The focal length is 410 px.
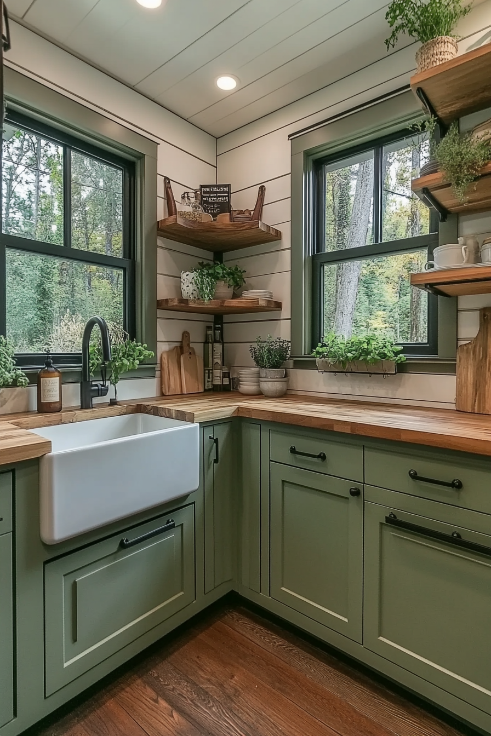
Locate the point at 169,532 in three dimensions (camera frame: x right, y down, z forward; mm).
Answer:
(-311, 668, 1669)

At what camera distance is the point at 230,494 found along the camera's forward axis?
1.94 m

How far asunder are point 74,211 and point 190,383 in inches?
44.2

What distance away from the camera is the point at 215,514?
1.87 m

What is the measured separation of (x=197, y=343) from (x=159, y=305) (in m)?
0.41

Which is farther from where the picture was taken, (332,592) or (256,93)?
(256,93)

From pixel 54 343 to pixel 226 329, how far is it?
1.13m

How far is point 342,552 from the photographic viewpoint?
158cm

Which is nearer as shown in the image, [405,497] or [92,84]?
[405,497]

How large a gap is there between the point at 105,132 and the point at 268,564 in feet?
7.50

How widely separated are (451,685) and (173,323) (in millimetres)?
2081

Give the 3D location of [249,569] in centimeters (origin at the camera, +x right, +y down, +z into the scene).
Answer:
(2, 94, 191)

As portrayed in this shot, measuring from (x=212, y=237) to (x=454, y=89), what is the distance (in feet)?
4.56

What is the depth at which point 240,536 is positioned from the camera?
6.40 ft

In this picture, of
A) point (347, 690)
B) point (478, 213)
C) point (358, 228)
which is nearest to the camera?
point (347, 690)

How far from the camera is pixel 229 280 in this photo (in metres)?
2.50

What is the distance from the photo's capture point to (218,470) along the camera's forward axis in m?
1.88

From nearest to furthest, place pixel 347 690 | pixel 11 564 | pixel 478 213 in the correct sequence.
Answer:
1. pixel 11 564
2. pixel 347 690
3. pixel 478 213

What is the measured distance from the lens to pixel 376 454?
1472 millimetres

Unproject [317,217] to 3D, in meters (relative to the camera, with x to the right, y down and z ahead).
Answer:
(0.43, -0.89, 2.43)

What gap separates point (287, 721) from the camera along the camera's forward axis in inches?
54.0

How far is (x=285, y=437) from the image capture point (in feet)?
5.76

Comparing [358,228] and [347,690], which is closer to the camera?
[347,690]
